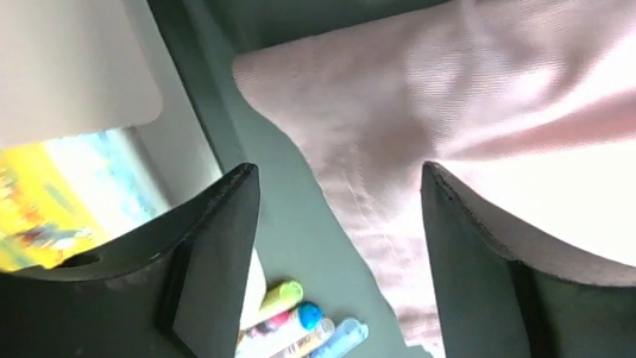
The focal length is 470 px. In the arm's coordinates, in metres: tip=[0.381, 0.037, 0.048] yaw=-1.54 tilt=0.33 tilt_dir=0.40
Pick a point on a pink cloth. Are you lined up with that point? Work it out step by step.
Pink cloth: pixel (558, 89)
Going straight down, the gripper lands at: (344, 143)
Error right in the image ≈ 0.063 m
Error up in the image ≈ 0.029 m
Image right, in the arm's axes = (cos(yaw), sin(yaw)) = (cos(-1.54), sin(-1.54)) = (0.031, -1.000)
Image up, in the arm's axes = (-sin(yaw), cos(yaw)) = (1.000, 0.031)
Move = error right · image right + error up · image up = 0.063 · (0.031, -1.000) + 0.029 · (1.000, 0.031) = (0.031, -0.062) m
Target = tip + move = (0.381, 0.037) + (0.031, -0.062) = (0.412, -0.025) m
Length of the move = √(0.031² + (-0.062)²) = 0.069 m
Lined up (within 0.02 m)? 0.069 ≥ 0.02, so no
